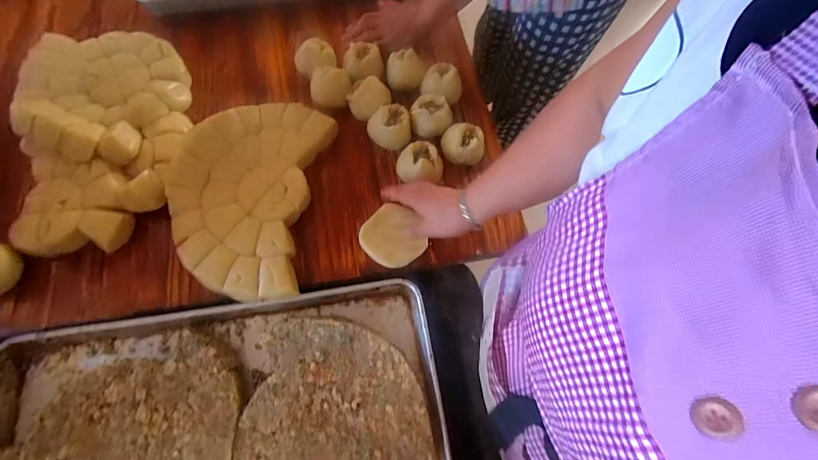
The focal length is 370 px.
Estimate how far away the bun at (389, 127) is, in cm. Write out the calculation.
Edge pixels: (390, 104), (390, 151)
Physical size ≈ 8.3 cm
Size in the image = 151 − 104 = 47 px
Distance from the camera = focal length × physical size / size in the image = 370 × 8.3 / 47 = 65.3 cm
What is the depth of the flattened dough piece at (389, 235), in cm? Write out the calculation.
Edge pixels: (371, 259), (417, 214)
Physical size ≈ 10.3 cm
Size in the image = √((417 − 371)² + (259 − 214)²) = 64 px
Distance from the camera = focal length × physical size / size in the image = 370 × 10.3 / 64 = 59.5 cm
